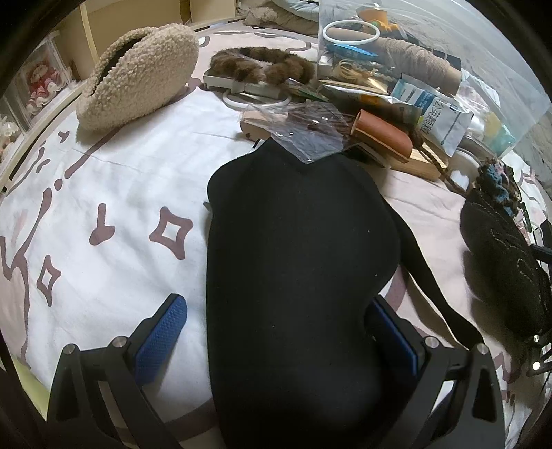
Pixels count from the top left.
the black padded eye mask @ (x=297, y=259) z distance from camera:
10.1 centimetres
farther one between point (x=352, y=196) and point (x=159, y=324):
point (x=352, y=196)
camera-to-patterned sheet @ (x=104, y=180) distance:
13.1 centimetres
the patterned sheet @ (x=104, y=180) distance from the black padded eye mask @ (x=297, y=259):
16.7 centimetres
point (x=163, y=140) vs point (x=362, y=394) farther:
point (x=163, y=140)
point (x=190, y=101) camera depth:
19.7 centimetres
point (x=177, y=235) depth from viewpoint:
11.5 centimetres
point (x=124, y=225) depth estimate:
11.5 centimetres
